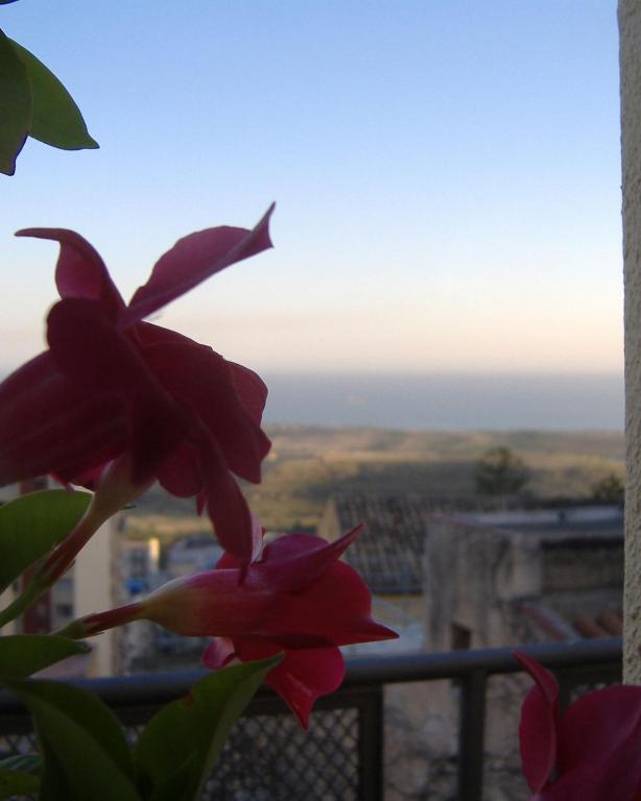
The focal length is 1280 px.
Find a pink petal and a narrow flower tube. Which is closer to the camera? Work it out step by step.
Pink petal: at (116, 380), depth ≈ 22.3 cm
Narrow flower tube: at (265, 614), depth ≈ 25.3 cm
Compare the depths: 22.3 < 25.3
Closer: pink petal
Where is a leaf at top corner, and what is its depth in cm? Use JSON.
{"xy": [53, 107], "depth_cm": 31.6}
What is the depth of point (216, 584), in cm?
25.9
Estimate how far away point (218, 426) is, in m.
0.229
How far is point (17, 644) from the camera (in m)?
0.242
